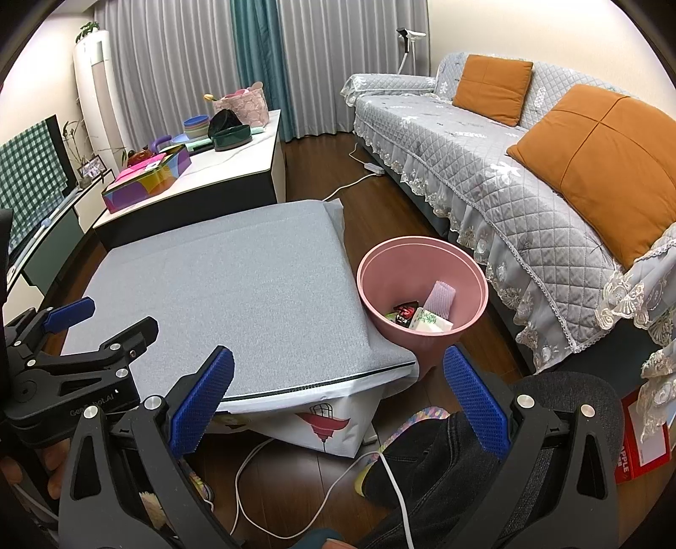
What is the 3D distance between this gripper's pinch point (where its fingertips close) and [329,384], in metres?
0.199

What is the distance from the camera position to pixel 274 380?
309 millimetres

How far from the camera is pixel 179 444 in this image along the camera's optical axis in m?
0.056

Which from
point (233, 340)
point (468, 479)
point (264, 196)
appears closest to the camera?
point (468, 479)

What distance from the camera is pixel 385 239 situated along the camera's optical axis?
99.9 centimetres

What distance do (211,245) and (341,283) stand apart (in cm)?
31.3

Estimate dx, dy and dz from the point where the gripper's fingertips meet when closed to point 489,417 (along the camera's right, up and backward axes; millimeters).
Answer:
(49, -10, 64)

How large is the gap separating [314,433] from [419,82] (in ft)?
7.101

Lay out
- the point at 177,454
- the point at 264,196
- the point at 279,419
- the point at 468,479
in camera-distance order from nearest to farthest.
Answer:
the point at 177,454 → the point at 468,479 → the point at 279,419 → the point at 264,196

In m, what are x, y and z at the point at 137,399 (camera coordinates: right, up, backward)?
(-0.101, -0.061, -0.091)

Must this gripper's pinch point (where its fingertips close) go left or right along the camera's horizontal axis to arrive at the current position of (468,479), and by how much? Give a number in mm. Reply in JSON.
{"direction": "right", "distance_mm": 104}

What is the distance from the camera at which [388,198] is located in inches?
48.10

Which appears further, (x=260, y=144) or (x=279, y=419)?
(x=260, y=144)

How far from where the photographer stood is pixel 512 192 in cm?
46.6

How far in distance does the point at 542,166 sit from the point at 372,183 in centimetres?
100.6

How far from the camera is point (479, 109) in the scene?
102.7cm

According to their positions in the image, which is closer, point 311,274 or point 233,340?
point 233,340

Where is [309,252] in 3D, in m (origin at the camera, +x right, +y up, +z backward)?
(-0.053, 0.046, -0.482)

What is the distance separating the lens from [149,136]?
170.0 cm

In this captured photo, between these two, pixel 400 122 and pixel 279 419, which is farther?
pixel 400 122

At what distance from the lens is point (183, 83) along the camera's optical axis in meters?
1.488

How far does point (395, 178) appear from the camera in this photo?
4.001 ft

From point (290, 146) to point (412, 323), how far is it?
78.55 inches

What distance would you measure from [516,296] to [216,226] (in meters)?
0.754

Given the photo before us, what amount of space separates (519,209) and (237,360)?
0.617 meters

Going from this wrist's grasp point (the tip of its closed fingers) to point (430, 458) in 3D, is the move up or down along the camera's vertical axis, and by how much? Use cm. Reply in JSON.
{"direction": "down", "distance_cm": 14.6}

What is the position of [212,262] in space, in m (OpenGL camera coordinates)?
(-0.255, 0.031, -0.484)
